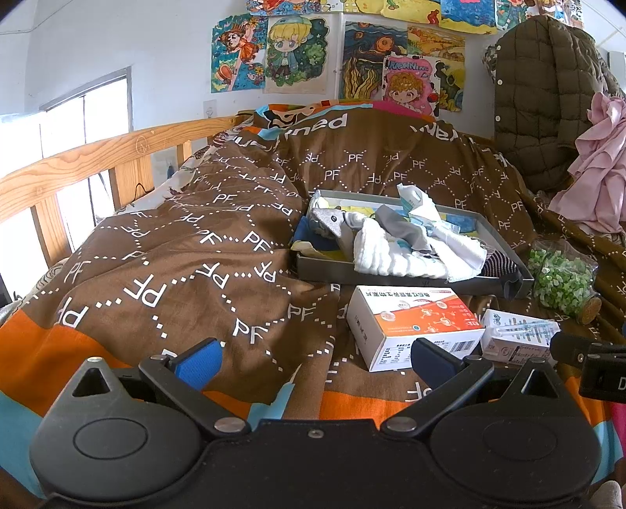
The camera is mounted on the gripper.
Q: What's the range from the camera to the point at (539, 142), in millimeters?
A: Its depth is about 658 mm.
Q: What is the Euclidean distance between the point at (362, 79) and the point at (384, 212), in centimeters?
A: Looks like 91.5 cm.
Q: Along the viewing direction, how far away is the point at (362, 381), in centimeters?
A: Its depth is about 24.3 cm.
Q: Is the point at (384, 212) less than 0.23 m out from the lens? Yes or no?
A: No
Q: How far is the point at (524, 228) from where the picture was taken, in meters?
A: About 0.523 m from the camera.
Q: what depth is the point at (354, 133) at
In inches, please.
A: The point at (354, 133) sits about 27.5 in away.
